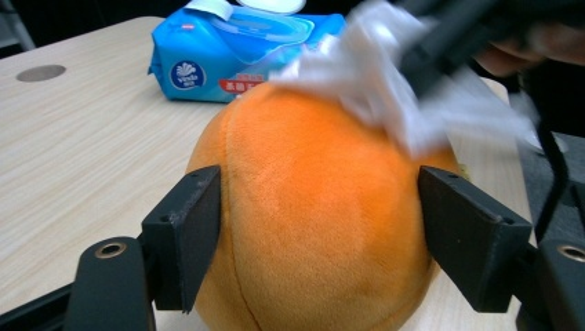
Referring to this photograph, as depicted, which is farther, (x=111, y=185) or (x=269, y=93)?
(x=111, y=185)

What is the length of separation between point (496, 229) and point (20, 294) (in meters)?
0.218

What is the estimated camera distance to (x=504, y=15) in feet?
0.317

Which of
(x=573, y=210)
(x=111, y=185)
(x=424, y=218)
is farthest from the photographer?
(x=573, y=210)

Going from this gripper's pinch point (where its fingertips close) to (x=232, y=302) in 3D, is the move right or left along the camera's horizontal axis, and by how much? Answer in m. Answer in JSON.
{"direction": "left", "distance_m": 0.026}

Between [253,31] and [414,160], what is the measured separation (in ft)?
0.811

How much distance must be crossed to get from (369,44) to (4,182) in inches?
10.79

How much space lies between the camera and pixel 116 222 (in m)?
0.195

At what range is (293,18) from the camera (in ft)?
1.082

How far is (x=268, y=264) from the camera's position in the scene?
0.079 metres

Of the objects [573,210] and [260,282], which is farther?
[573,210]

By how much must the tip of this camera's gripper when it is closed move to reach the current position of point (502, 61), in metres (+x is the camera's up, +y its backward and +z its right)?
(0.066, -0.052, 0.108)

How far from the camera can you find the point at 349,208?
0.082 m

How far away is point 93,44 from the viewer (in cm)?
43.5

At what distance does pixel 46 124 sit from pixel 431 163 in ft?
1.088

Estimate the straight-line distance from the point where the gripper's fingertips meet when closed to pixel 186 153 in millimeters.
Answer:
169

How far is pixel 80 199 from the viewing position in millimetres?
209

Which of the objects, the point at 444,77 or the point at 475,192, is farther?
the point at 444,77

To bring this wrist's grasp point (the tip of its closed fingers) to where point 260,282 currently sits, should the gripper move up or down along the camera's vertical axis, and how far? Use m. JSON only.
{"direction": "down", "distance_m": 0.023}

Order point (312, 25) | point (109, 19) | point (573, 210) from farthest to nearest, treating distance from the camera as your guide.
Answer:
1. point (109, 19)
2. point (573, 210)
3. point (312, 25)

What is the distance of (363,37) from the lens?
3.34 inches

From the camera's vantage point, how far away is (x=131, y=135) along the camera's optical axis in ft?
0.877

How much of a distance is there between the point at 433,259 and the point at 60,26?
2313 mm

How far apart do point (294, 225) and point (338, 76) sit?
2.00 inches

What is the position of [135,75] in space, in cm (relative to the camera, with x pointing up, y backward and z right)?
(11.0, -36.0, -18.9)

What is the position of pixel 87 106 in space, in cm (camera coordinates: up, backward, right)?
(6.0, -30.3, -20.9)

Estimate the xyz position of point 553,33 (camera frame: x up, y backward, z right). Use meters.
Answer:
(0.050, -0.112, 0.098)
